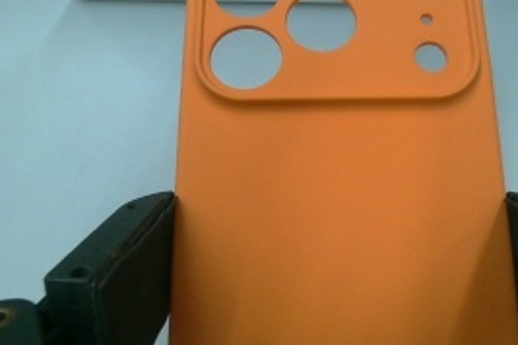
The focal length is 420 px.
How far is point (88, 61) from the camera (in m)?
0.28
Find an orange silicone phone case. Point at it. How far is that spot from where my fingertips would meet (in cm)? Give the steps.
Where the fingertips would meet: pixel (331, 215), depth ≈ 11.2 cm
Orange silicone phone case: pixel (346, 322), depth ≈ 7.9 cm
Ahead = object depth − fingertip depth = 7.9 − 11.2 = -3.3 cm
Right of the fingertips ≈ 0.0 cm
Down from the fingertips ≈ 1.8 cm
Total distance = √(ahead² + right² + down²) = √((-3.3)² + 0.0² + 1.8²) = 3.8 cm
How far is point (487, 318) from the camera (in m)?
0.08
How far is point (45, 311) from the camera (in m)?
0.06
